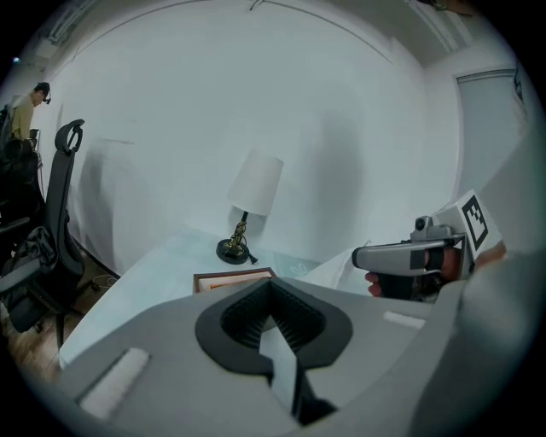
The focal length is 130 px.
Find any box and give the pixel.
Answer: (x=233, y=280)
How far is pixel (x=366, y=139) from pixel (x=299, y=124)? Roughly is fine. Use a full sentence.
Answer: The segment joining pixel (x=366, y=139) and pixel (x=299, y=124) has a length of 14 in.
Report the depth value at pixel (x=371, y=180). Roughly is fine. Use a full sentence.
Answer: From the look of it, pixel (x=371, y=180) is 21 in from the camera.
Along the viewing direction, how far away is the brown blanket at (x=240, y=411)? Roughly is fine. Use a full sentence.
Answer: I don't see any brown blanket in this image.
